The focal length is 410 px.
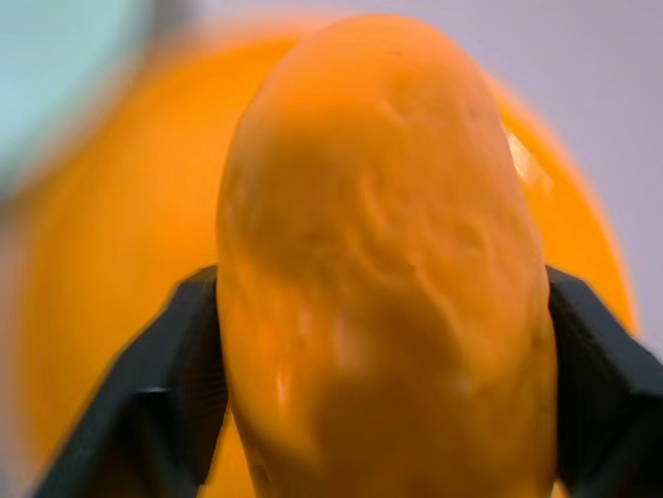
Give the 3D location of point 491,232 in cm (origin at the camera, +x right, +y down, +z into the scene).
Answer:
(2.6, -0.2, 6.4)

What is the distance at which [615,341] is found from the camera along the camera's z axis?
0.205ft

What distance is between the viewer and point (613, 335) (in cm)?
6.3

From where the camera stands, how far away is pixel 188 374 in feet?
0.198

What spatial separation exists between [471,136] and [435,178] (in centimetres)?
1.2

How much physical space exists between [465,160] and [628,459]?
1.97 inches

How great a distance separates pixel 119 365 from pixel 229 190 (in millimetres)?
33

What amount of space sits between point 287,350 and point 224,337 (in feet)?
0.045

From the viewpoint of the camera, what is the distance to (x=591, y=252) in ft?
0.531

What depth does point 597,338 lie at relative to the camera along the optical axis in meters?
0.062

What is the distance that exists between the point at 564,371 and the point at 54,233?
4.87 inches

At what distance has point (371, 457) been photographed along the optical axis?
5.8cm

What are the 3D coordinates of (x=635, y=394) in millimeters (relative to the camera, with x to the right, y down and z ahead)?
(43, 20, 56)

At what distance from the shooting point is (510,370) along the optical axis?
0.203 ft

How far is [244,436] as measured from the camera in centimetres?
6.7

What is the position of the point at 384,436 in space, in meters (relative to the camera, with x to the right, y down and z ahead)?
(0.008, 0.027, 0.058)

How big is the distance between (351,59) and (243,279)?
0.040 meters

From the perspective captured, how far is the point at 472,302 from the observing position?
0.060 meters
